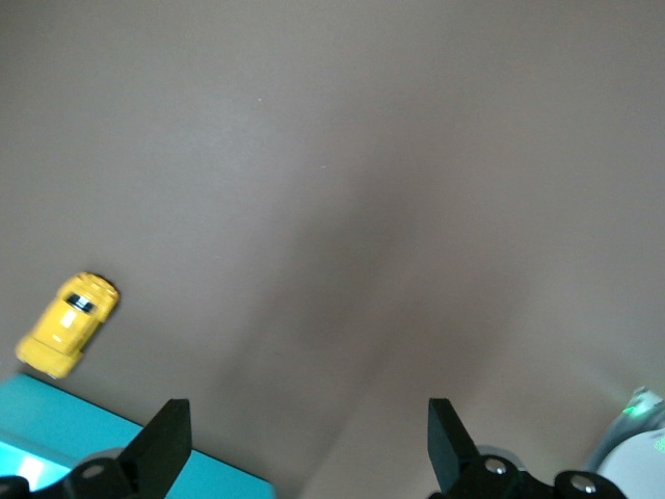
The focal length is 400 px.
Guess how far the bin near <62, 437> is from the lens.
0.350 metres.

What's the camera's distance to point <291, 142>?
0.414 metres.

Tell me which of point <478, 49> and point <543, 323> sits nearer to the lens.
Point <478, 49>.

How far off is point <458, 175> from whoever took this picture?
0.451 metres.

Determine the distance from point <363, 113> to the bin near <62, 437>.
0.414 metres.

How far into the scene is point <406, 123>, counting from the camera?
0.431 metres.

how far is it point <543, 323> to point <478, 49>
0.335 metres.

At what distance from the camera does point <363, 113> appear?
0.421 metres.

